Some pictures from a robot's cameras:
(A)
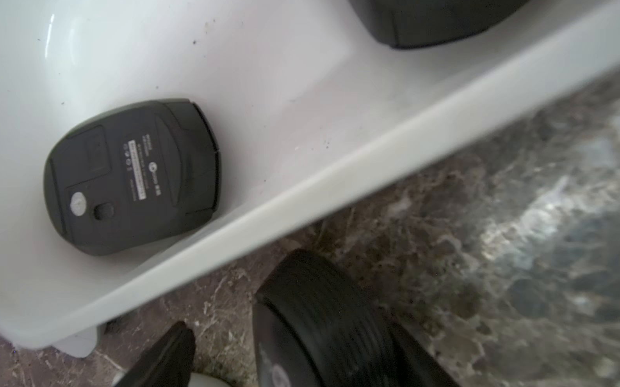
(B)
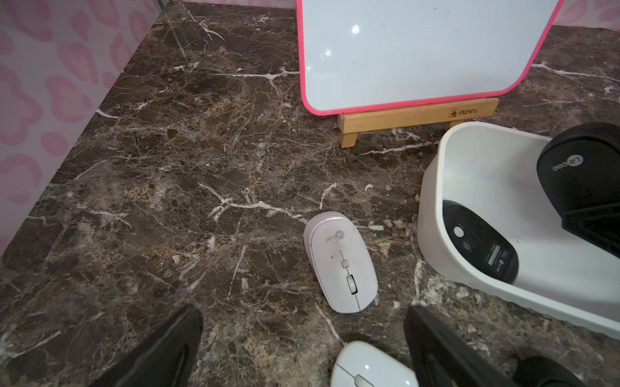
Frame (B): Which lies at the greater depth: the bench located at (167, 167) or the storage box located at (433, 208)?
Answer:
The bench is the more distant one.
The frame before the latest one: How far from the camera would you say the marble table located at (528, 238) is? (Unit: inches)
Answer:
Its depth is about 3.5 in.
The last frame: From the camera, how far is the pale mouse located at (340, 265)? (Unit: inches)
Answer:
The camera is 8.3 in from the pale mouse located at (340, 265).
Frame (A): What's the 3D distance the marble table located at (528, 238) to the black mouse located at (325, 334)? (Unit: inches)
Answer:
About 2.7 in, straight-line.
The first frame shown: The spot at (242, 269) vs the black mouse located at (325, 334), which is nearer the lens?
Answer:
Should be the black mouse located at (325, 334).
